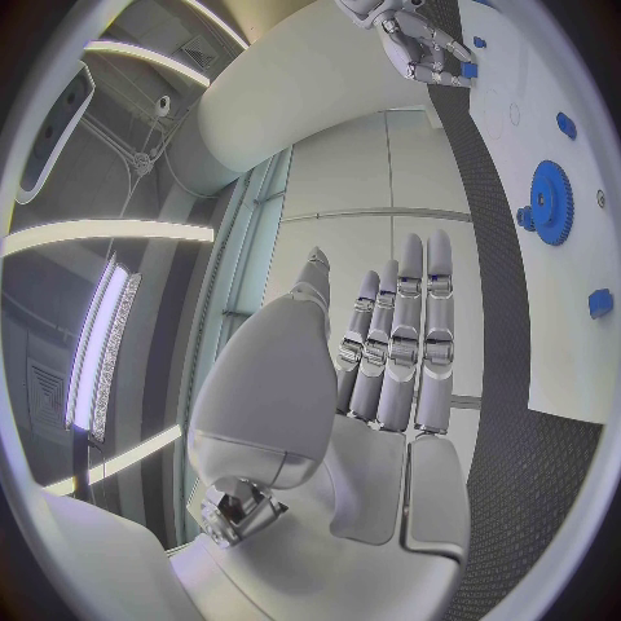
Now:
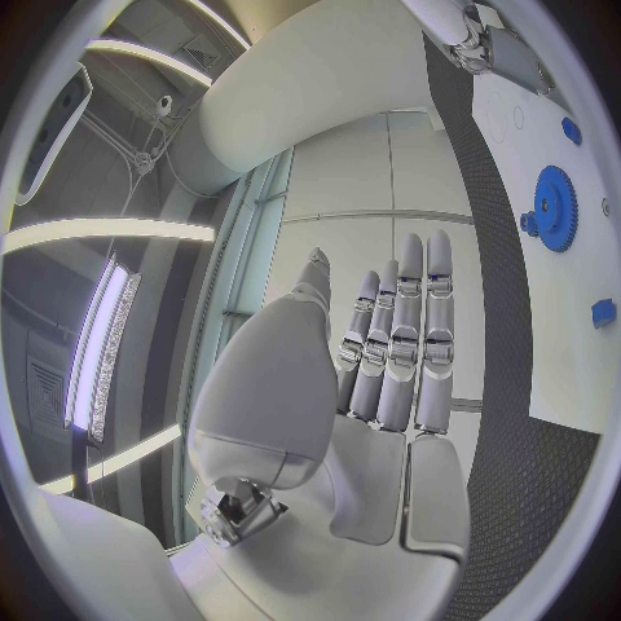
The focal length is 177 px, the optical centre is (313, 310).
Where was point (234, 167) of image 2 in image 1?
[233, 167]
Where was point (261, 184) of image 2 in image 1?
[260, 184]
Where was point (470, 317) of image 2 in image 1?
[469, 315]
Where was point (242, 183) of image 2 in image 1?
[241, 182]
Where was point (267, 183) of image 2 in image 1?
[265, 182]
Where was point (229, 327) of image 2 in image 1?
[229, 327]
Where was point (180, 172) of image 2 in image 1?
[179, 173]
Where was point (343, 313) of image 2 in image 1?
[341, 314]
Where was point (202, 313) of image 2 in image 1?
[202, 313]
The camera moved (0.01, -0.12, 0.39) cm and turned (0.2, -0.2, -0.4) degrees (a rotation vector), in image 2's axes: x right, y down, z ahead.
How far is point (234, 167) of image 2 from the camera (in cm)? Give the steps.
Same point in image 1: (233, 167)
Lens distortion: too large to triangulate
Depth by eye ≈ 117.3 cm
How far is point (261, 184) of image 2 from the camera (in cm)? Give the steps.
Same point in image 1: (260, 184)
Lens distortion: too large to triangulate
Depth by eye ≈ 172.7 cm
